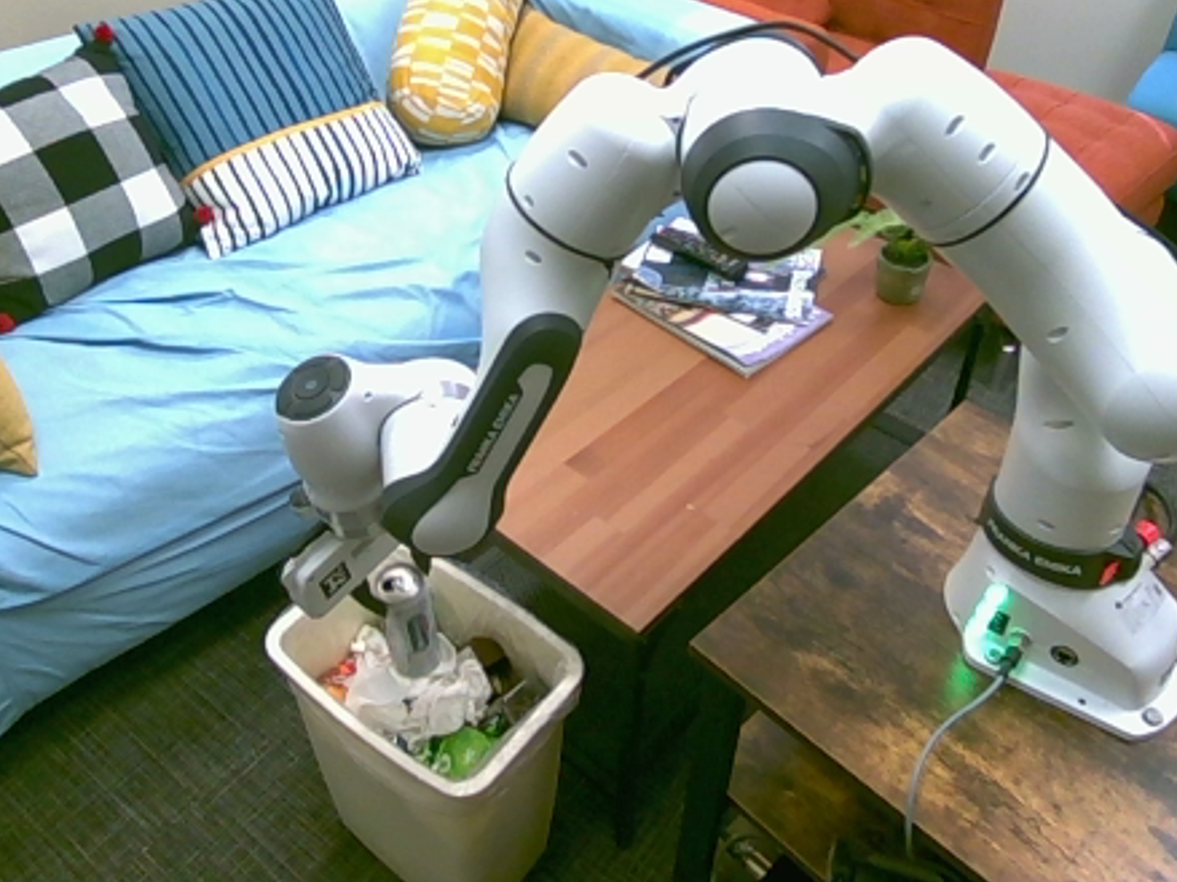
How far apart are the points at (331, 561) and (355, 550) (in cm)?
3.2
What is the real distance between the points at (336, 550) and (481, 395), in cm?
27.9
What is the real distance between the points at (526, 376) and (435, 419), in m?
0.127
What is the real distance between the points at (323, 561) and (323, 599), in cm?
4.9
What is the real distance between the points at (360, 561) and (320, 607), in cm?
5.5
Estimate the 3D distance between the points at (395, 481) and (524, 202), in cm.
26.2
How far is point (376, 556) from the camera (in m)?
1.044
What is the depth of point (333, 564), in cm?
100.1
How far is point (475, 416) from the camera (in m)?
0.818
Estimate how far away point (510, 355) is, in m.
0.795
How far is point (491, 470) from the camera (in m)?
0.846
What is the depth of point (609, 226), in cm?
77.4
